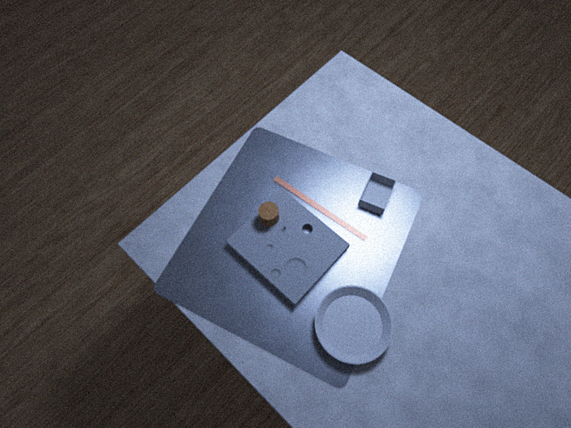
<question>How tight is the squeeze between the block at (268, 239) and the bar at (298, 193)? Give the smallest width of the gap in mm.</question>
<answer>Approximately 13 mm.</answer>
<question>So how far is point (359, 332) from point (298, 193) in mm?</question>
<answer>Approximately 320 mm.</answer>
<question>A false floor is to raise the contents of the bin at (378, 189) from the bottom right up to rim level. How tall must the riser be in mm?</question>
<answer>Approximately 29 mm.</answer>
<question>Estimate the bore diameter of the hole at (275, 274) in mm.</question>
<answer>Approximately 21 mm.</answer>
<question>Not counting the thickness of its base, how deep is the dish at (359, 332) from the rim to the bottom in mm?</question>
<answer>Approximately 18 mm.</answer>
